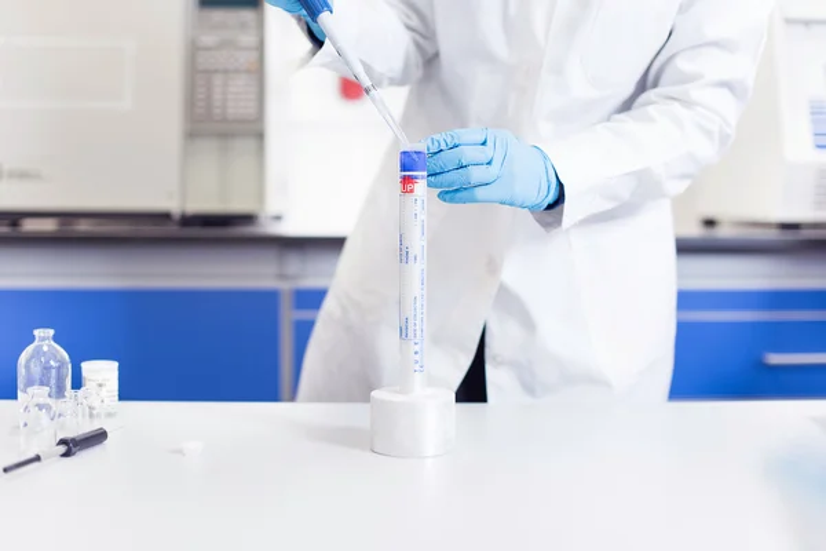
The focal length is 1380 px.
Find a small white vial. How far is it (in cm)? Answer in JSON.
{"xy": [102, 382], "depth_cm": 139.0}
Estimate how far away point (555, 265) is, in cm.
170.0
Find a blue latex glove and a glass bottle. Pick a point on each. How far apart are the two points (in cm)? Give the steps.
Blue latex glove: pixel (490, 170), depth ~ 147.1 cm
Glass bottle: pixel (44, 367), depth ~ 139.4 cm
Offset in the image plane ~ 49.7 cm
Depth offset = 147.1 - 139.4 = 7.7 cm
Straight-line distance = sqrt(offset in the image plane**2 + depth offset**2) = sqrt(49.7**2 + 7.7**2) = 50.3 cm
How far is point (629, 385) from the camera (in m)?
1.685
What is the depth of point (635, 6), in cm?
166.6
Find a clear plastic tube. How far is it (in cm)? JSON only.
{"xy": [413, 265], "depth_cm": 131.1}
